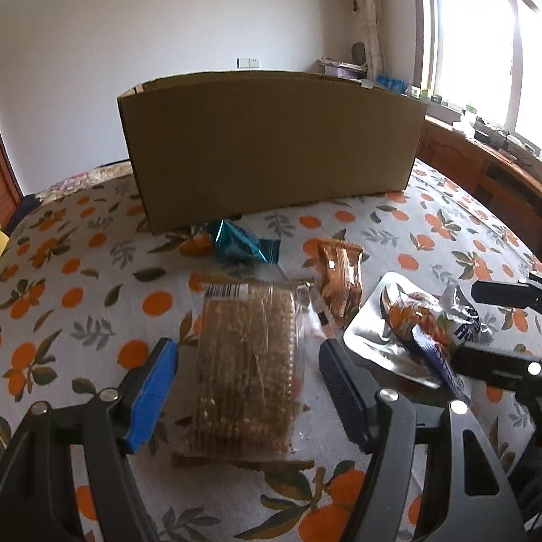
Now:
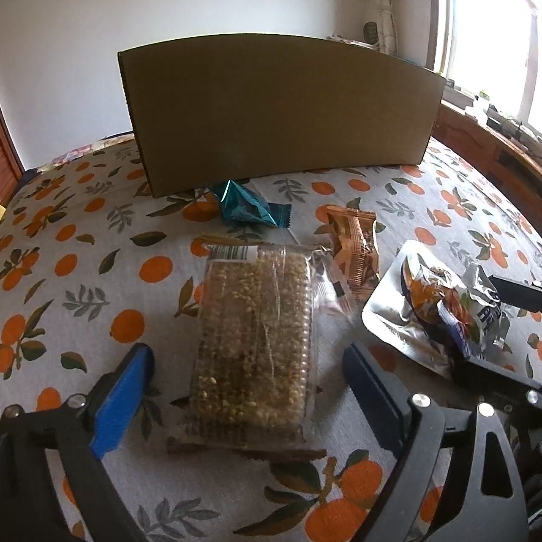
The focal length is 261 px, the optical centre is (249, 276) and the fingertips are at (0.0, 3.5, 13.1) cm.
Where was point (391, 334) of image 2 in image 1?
[372, 351]
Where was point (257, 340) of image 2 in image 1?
[249, 366]
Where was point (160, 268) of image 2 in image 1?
[161, 302]
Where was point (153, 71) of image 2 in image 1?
[150, 114]
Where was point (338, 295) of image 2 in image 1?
[323, 324]
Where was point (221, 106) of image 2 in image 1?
[213, 149]
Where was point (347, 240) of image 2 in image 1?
[335, 272]
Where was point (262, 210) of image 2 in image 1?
[253, 247]
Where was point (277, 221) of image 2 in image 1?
[267, 257]
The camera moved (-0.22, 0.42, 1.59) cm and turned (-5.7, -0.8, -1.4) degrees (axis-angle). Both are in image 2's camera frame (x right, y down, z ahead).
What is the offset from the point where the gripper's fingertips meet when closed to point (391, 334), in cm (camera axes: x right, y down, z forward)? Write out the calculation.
In image 1: (372, 351)
Lens distortion: too large to triangulate
Depth ≈ 11.2 cm
Right of the camera ≈ 7.0 cm
Down from the camera ≈ 2.9 cm
Offset = (right, down, depth) − fingertips = (7.0, 2.9, 11.2) − (0.0, 3.5, 13.1) = (7.0, -0.6, -1.9) cm
Would closing now pinch that exact spot? no
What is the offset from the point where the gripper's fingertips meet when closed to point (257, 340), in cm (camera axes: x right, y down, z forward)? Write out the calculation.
In image 1: (249, 366)
Lens distortion: small
Corrected for the turn = (249, 366) rotated by (5.7, 0.8, 1.4) degrees = (251, 338)
Parallax in x = 251 − 257 = -6 px, too small to triangulate
Depth ≈ 9.2 cm
Right of the camera = (x − centre x) × depth ÷ focal length = (257 − 249) × 9.2 ÷ 261 = 0.3 cm
Down from the camera = (y − centre y) × depth ÷ focal length = (340 − 276) × 9.2 ÷ 261 = 2.3 cm
Offset = (right, down, depth) − fingertips = (0.3, 2.3, 9.2) − (0.0, 3.5, 13.1) = (0.3, -1.2, -3.9) cm
Would closing now pinch that exact spot? no
